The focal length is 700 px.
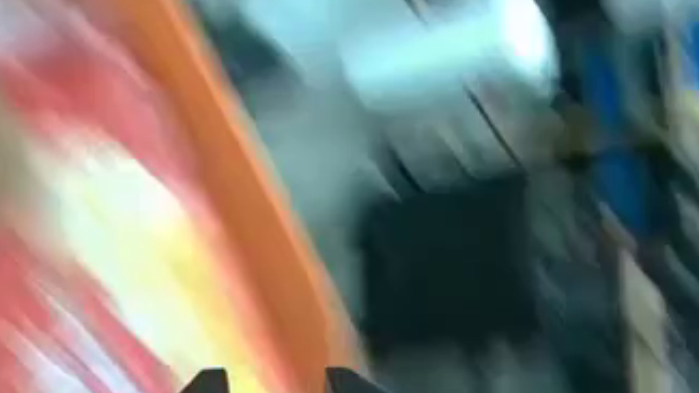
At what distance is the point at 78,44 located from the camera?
16.8cm

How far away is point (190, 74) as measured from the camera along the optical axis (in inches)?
7.05

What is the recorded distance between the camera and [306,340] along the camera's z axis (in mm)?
205

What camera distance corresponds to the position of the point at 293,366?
0.667 feet

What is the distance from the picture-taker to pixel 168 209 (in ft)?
0.60

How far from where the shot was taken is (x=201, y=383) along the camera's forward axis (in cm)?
9.3

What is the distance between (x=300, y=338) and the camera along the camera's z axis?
20.5 centimetres

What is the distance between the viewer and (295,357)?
205mm

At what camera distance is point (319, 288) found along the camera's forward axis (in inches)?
8.15
